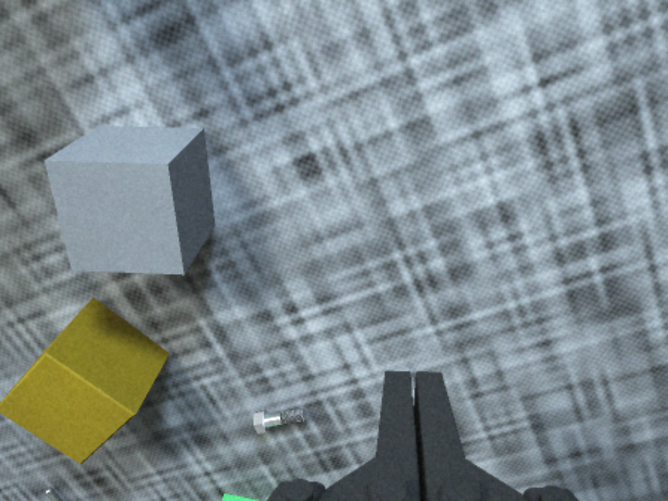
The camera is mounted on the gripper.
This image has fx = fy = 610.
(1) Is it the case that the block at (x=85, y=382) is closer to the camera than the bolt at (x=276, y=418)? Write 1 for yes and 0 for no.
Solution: 1
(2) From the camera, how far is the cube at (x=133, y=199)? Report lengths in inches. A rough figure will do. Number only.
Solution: 8
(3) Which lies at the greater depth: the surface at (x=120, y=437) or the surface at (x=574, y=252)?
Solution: surface at (x=120, y=437)
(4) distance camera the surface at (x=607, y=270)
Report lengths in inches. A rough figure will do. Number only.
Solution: 9
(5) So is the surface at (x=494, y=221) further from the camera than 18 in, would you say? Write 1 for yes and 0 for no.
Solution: 0
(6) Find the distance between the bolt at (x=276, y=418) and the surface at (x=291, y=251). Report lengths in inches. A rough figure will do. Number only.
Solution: 3
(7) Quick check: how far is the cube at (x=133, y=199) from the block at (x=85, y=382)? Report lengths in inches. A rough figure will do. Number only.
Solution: 3
